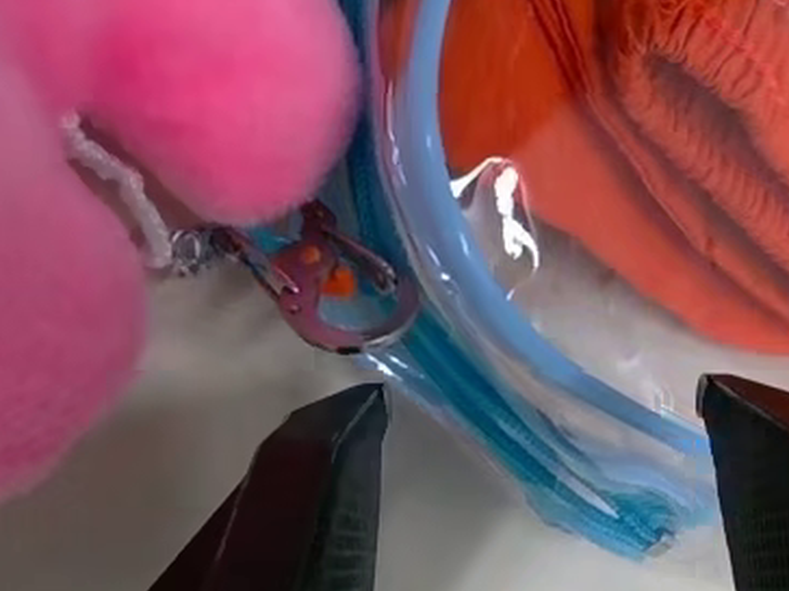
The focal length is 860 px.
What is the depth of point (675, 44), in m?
0.112
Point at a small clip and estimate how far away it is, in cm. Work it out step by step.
Location: (298, 271)
Edge pixels: (281, 309), (351, 238)
Apparent span = √((351 − 281)² + (309 − 238)²) = 100 px
Physical span ≈ 1.2 cm
Depth = focal length × physical span / apparent span = 860 × 1.2 / 100 = 10.3 cm
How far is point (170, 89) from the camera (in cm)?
8.0
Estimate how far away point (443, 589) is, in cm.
14.1
